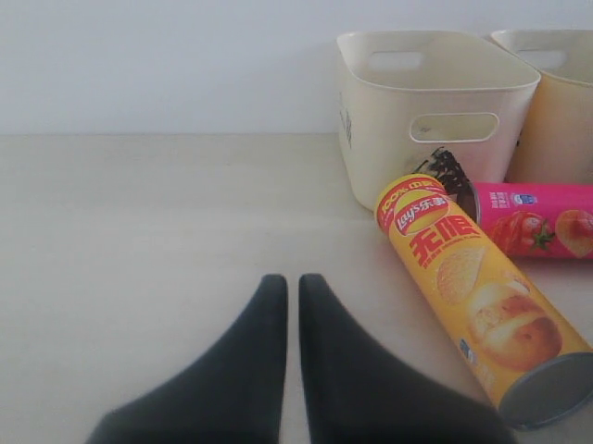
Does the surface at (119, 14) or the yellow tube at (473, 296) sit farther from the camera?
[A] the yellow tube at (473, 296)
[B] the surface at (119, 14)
B

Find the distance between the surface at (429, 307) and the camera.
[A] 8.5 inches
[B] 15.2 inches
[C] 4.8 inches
B

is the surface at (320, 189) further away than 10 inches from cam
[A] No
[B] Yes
B

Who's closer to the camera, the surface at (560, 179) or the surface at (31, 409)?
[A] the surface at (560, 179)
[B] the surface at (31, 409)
B

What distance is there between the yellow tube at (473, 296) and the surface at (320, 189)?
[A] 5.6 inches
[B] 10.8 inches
B

